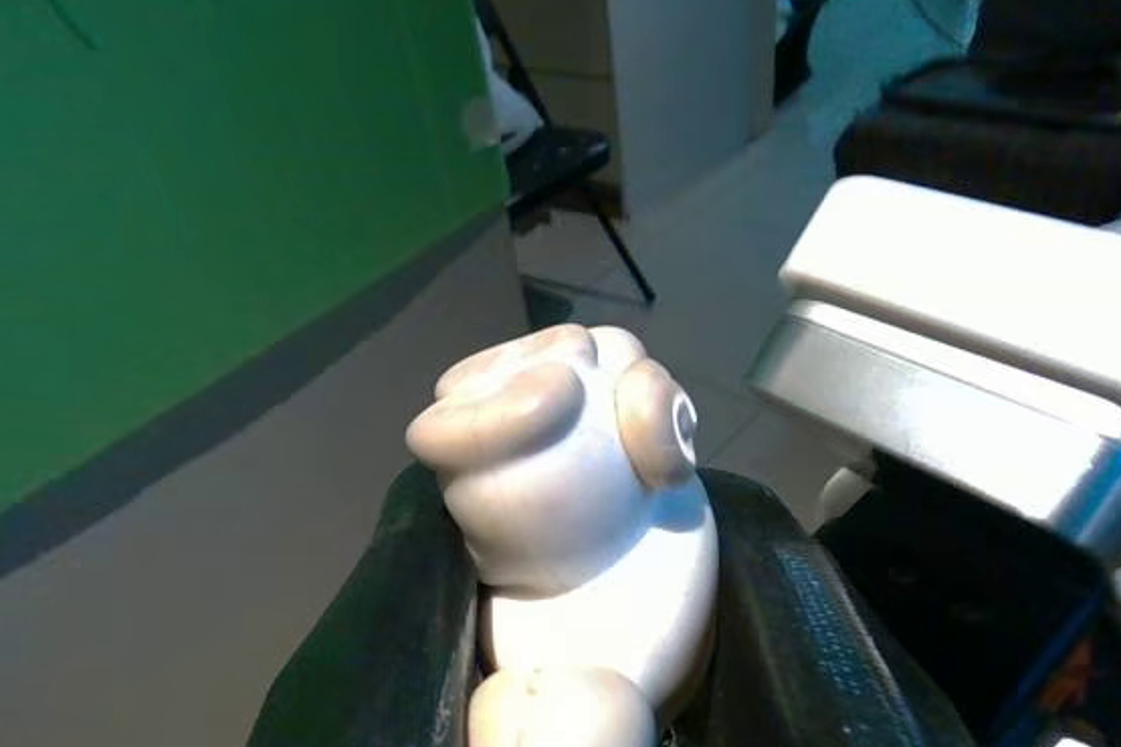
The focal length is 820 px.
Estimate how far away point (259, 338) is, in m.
0.606
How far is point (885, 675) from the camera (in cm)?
6.4
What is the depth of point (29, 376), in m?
0.487
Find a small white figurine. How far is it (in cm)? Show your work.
Pixel: (556, 433)
Opposite edges: (485, 594), (716, 553)
Size in the image = sqrt((716 - 485)^2 + (594 - 553)^2) = 235 px
True size: about 2.2 cm
Distance = focal length * true size / size in the image = 820 * 2.2 / 235 = 7.7 cm
